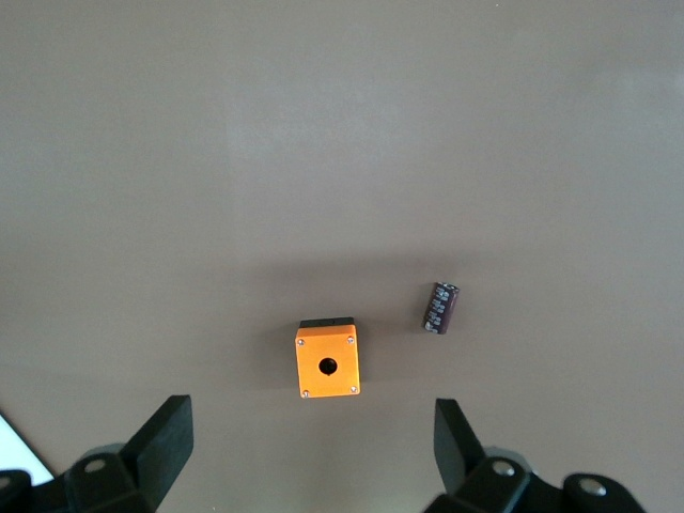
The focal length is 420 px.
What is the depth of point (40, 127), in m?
0.493
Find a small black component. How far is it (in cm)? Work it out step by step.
Pixel: (441, 308)
Edge pixels: (432, 331), (448, 283)
Size in pixels = sqrt((448 - 432)**2 + (331 - 283)**2) = 51 px
True size ~ 6.5 cm
Distance from the camera = focal length * true size / size in pixels = 420 * 6.5 / 51 = 53.5 cm
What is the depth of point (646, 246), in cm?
53.2
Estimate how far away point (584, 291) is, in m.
0.542
